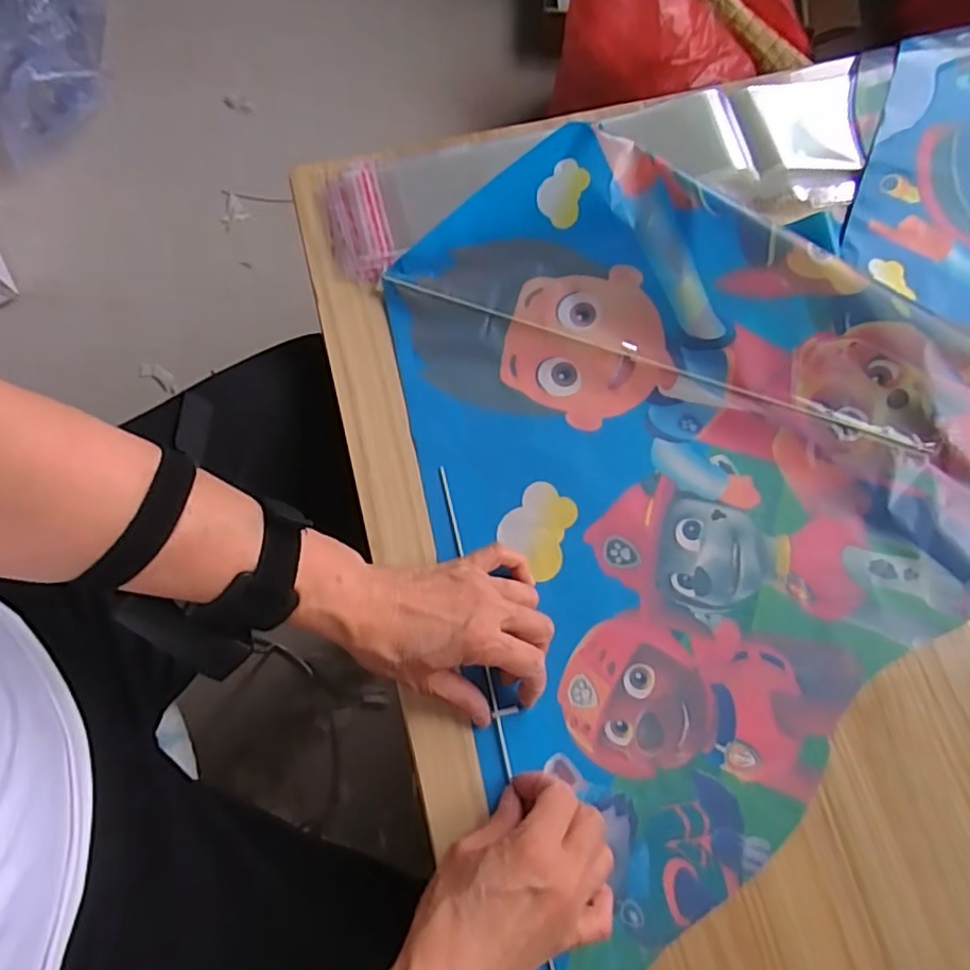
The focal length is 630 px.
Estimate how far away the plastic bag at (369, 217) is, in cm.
52.3
